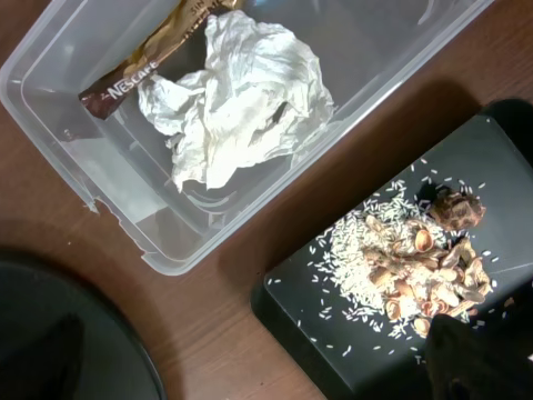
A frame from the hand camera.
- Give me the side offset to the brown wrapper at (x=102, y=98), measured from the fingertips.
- 5.0 inches left
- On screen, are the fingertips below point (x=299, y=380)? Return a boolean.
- false
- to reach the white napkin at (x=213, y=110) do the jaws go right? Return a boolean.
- false
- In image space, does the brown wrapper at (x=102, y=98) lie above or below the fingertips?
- above
